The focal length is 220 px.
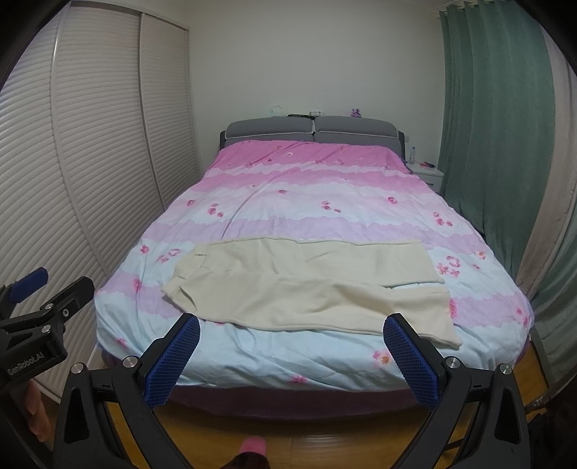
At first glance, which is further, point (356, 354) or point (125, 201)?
point (125, 201)

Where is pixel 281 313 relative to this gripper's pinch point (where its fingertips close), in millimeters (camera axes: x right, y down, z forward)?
(-28, 141, 460)

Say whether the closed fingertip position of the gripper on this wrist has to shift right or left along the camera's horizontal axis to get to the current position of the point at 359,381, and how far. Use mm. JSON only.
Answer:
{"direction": "right", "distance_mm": 164}

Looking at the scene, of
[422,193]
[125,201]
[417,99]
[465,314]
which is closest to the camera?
[465,314]

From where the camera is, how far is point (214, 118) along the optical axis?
6.914ft

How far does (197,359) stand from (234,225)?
60.4 centimetres

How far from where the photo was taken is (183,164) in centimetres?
206.4

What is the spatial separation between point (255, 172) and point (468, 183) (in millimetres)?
1946

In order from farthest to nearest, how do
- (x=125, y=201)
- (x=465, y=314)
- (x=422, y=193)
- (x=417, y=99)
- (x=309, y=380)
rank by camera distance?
1. (x=417, y=99)
2. (x=125, y=201)
3. (x=422, y=193)
4. (x=465, y=314)
5. (x=309, y=380)

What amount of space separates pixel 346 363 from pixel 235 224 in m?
0.716

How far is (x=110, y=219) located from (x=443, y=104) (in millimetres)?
3375

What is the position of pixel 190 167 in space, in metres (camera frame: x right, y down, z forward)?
(-1.146, -0.916, 2.217)

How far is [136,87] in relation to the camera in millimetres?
1078

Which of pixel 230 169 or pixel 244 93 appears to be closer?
pixel 230 169

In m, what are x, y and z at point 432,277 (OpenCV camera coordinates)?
(0.491, 0.102, 0.659)

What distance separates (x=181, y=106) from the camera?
1808mm

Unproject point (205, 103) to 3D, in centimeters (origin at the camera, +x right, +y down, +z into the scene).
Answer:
(-97.1, -163.9, 199.4)

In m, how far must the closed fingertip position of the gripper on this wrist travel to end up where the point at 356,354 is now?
0.426

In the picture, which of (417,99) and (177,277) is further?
(417,99)

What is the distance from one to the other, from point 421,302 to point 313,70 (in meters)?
2.360

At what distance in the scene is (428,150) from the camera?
2119 mm

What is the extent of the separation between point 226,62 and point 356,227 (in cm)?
231.9

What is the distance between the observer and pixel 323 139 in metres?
1.917

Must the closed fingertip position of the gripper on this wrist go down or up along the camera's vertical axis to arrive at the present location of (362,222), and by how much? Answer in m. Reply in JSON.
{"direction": "up", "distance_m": 0.149}

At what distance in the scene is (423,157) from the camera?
86.28 inches

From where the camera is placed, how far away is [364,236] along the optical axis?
85.0 centimetres

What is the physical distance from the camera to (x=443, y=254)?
29.27 inches
